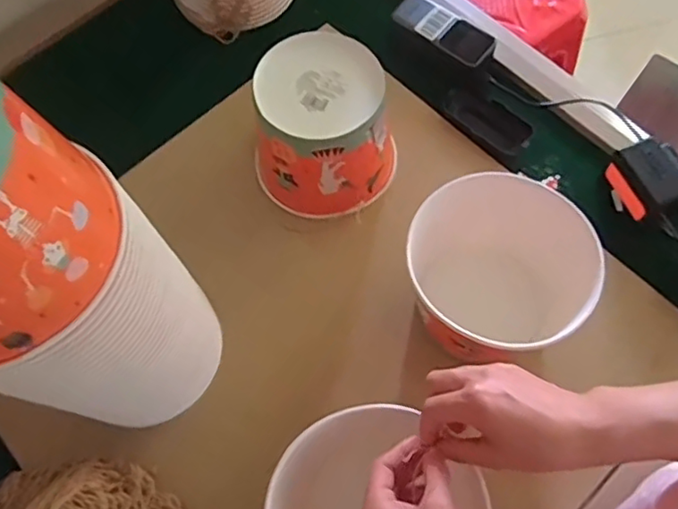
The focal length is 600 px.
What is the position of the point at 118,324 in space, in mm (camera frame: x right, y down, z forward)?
(-157, 50, 429)

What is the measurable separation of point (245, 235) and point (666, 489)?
0.471 metres

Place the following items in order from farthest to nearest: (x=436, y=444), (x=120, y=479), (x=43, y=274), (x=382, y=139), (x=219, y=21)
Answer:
(x=219, y=21) > (x=382, y=139) > (x=120, y=479) > (x=436, y=444) > (x=43, y=274)

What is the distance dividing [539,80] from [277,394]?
494 mm

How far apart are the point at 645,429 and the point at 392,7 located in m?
0.639

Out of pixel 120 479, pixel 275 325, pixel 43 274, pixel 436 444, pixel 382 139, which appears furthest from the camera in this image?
pixel 275 325

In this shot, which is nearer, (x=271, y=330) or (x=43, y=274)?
(x=43, y=274)

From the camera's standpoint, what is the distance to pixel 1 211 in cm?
28.0

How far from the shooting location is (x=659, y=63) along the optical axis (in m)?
1.111

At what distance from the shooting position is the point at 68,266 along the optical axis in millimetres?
334

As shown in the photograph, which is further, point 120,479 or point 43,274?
point 120,479

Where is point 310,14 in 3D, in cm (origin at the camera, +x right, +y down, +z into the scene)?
(-3.9, -33.5, 83.5)

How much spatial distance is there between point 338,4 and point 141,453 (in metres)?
0.623

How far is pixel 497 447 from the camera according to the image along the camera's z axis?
41.3 centimetres

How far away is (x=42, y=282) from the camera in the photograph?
322mm

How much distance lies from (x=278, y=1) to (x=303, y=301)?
15.78 inches

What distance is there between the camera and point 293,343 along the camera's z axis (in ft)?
2.234

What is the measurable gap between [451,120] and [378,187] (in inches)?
5.36

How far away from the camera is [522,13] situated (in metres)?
1.002

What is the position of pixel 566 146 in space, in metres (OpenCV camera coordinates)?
(0.274, -0.130, 0.716)

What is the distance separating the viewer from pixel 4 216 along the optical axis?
11.12 inches

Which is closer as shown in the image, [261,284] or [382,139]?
[382,139]

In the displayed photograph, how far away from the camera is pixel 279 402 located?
656 mm
